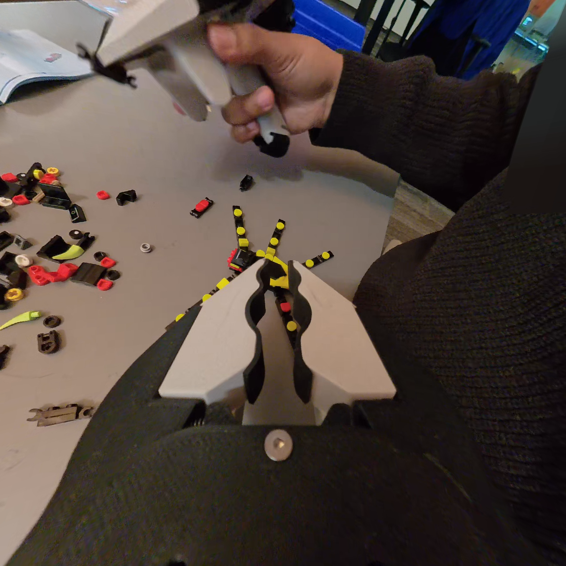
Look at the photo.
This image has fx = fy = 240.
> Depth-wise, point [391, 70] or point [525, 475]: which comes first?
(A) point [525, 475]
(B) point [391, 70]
(A)
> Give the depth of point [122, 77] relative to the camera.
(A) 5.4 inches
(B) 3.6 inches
(A)
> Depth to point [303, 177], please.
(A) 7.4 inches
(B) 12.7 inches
(B)
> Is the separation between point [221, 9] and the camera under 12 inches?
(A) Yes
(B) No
(A)
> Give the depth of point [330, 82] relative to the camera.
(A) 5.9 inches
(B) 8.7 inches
(B)
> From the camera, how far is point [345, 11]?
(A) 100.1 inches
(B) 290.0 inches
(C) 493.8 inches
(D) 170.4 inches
(D)
